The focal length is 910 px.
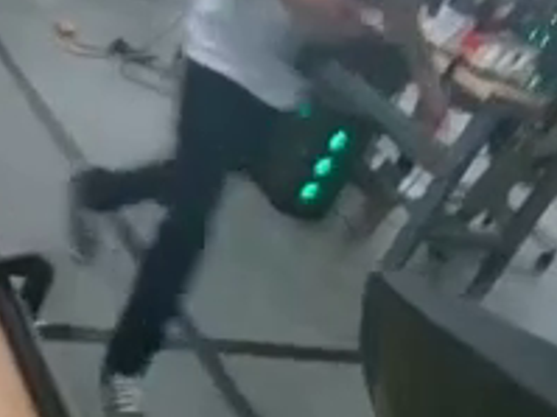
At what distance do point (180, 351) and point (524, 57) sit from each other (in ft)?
6.791

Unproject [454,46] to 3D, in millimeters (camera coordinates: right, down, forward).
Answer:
(673, -652, 3828)

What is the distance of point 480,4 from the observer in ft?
13.941

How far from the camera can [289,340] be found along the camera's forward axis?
3.099 m

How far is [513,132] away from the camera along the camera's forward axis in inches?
158.76

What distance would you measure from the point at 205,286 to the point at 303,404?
1.826 feet

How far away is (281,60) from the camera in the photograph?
2.126 metres

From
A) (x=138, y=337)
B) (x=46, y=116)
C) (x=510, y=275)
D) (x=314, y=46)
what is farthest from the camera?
(x=510, y=275)

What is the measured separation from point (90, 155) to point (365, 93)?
119.4 centimetres

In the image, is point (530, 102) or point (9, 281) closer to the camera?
point (9, 281)

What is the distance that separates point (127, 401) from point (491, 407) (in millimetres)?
2321

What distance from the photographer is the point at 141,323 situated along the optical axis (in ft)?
7.543

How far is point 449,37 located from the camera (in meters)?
3.876

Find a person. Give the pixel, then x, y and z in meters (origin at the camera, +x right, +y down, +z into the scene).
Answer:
(298, 32), at (0.036, -0.401, 2.099)

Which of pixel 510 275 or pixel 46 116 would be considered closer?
pixel 46 116

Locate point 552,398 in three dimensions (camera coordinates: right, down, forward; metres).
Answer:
(0.021, 0.015, 0.081)

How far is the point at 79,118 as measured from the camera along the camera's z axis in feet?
12.334

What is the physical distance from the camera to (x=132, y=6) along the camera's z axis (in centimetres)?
541.2
